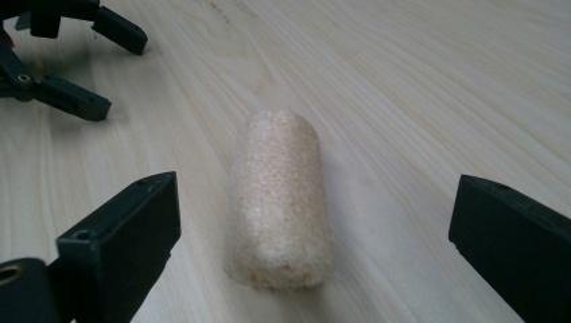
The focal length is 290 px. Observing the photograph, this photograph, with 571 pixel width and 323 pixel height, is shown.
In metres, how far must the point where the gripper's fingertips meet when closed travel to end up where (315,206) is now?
0.020

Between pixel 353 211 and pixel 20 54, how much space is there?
1.144 ft

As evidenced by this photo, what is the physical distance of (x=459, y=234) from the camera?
0.274ft

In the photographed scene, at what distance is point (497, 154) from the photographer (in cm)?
18.2

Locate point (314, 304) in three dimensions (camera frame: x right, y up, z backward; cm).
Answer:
(1.4, -7.0, -14.2)

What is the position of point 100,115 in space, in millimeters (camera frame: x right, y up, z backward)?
(-136, 34, -214)

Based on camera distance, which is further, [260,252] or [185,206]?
[185,206]

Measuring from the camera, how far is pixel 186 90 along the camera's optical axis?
0.237 metres

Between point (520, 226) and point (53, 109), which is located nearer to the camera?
point (520, 226)

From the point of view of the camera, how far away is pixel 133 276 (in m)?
0.065

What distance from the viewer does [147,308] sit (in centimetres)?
14.6

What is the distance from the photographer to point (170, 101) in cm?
23.2

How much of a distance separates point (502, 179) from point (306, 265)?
0.138 metres

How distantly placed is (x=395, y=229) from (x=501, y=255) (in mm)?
91

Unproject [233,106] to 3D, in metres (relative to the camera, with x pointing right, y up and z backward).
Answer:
(-0.039, 0.041, -0.222)

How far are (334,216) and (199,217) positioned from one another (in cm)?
7.9

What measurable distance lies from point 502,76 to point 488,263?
206 mm

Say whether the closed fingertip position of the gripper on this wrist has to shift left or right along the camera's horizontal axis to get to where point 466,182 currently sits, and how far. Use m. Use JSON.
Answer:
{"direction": "right", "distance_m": 0.041}

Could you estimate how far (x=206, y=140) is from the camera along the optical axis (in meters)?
0.206

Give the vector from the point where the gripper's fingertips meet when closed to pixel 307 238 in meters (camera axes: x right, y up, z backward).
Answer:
(0.000, -0.024, -0.002)

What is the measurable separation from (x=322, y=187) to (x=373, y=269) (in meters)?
0.051

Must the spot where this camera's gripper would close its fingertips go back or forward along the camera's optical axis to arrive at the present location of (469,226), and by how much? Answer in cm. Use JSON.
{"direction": "back", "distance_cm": 3.3}

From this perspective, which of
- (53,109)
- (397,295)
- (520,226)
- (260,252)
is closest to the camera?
(520,226)

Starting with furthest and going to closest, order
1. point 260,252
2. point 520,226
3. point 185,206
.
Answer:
point 185,206 → point 260,252 → point 520,226

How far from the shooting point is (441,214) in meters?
0.163

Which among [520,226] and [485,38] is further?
[485,38]

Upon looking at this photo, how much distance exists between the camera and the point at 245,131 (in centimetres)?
15.6
